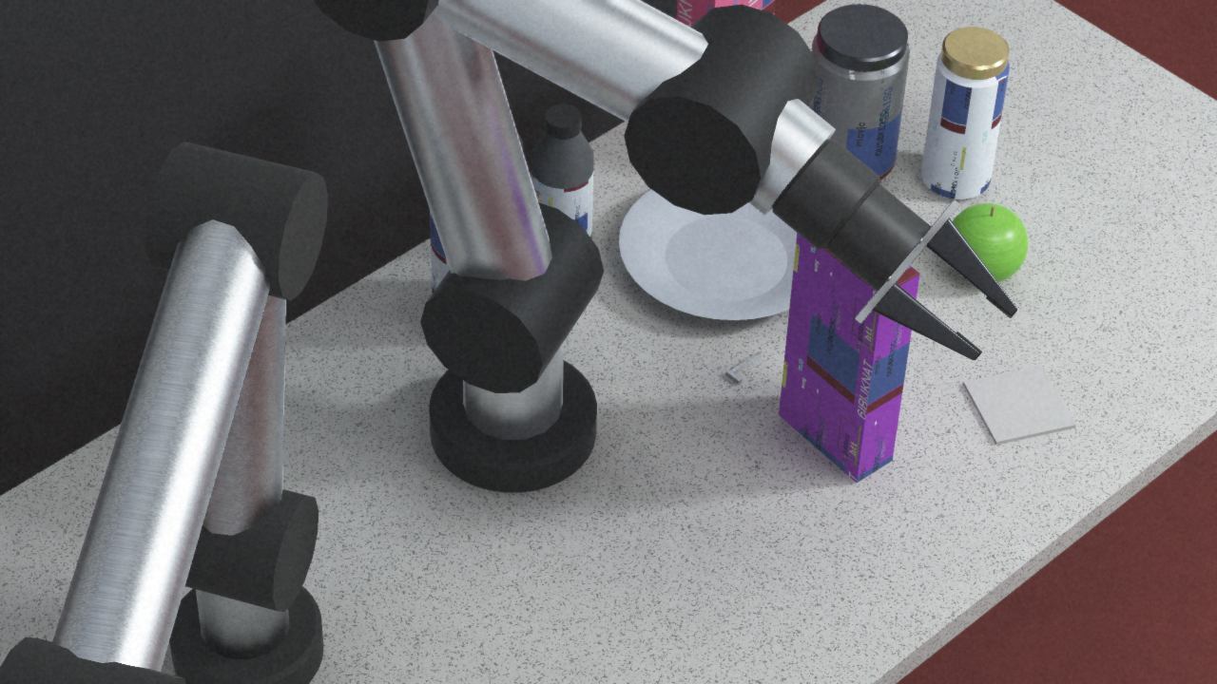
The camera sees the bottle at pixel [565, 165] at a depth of 7 ft.
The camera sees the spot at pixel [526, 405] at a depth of 7 ft.
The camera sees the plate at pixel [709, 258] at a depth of 8 ft.
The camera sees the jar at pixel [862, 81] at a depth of 8 ft.
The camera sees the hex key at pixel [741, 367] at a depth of 7 ft.
